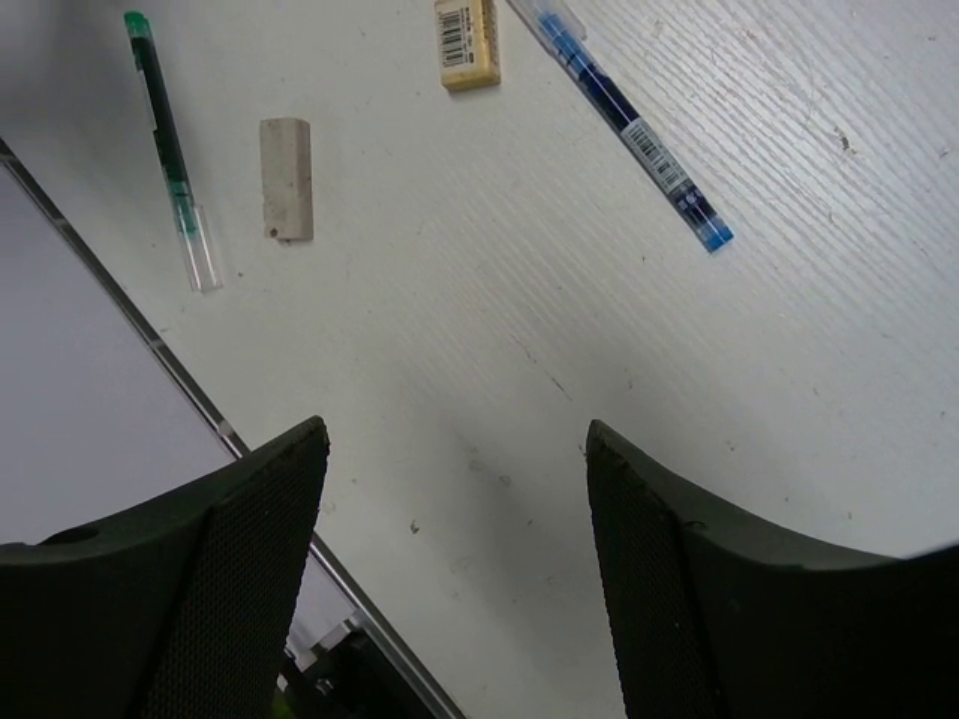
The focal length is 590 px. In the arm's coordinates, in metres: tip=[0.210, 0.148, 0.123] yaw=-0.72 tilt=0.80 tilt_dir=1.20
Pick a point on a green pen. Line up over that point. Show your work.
Green pen: at (168, 143)
Going straight down, the gripper lands at: (552, 372)
Offset right in the picture ≈ -0.201 m
Offset up in the picture ≈ 0.109 m
Picture right, in the arm's axes = (cos(yaw), sin(yaw)) = (cos(-0.72), sin(-0.72)) = (0.752, -0.659)
Picture up, in the arm's axes = (-sin(yaw), cos(yaw)) = (0.659, 0.752)
Move = offset right · picture right + offset up · picture up = -0.201 · (0.752, -0.659) + 0.109 · (0.659, 0.752) = (-0.079, 0.214) m
Target = tip + move = (0.210, 0.148) + (-0.079, 0.214) = (0.131, 0.362) m
Distance to move = √((-0.079)² + 0.214²) = 0.228 m
Already lined up (within 0.02 m)? 0.228 ≥ 0.02, so no
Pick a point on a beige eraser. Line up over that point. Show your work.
Beige eraser: at (466, 42)
Going straight down, the gripper lands at: (552, 372)
Offset right in the picture ≈ -0.034 m
Offset up in the picture ≈ 0.133 m
Picture right, in the arm's axes = (cos(yaw), sin(yaw)) = (cos(-0.72), sin(-0.72)) = (0.752, -0.659)
Picture up, in the arm's axes = (-sin(yaw), cos(yaw)) = (0.659, 0.752)
Move = offset right · picture right + offset up · picture up = -0.034 · (0.752, -0.659) + 0.133 · (0.659, 0.752) = (0.062, 0.122) m
Target = tip + move = (0.210, 0.148) + (0.062, 0.122) = (0.272, 0.270) m
Distance to move = √(0.062² + 0.122²) = 0.137 m
Already lined up (within 0.02 m)? 0.137 ≥ 0.02, so no
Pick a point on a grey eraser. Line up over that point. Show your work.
Grey eraser: at (286, 181)
Going straight down, the gripper lands at: (552, 372)
Offset right in the picture ≈ -0.125 m
Offset up in the picture ≈ 0.085 m
Picture right, in the arm's axes = (cos(yaw), sin(yaw)) = (cos(-0.72), sin(-0.72)) = (0.752, -0.659)
Picture up, in the arm's axes = (-sin(yaw), cos(yaw)) = (0.659, 0.752)
Move = offset right · picture right + offset up · picture up = -0.125 · (0.752, -0.659) + 0.085 · (0.659, 0.752) = (-0.038, 0.146) m
Target = tip + move = (0.210, 0.148) + (-0.038, 0.146) = (0.172, 0.294) m
Distance to move = √((-0.038)² + 0.146²) = 0.151 m
Already lined up (within 0.02 m)? 0.151 ≥ 0.02, so no
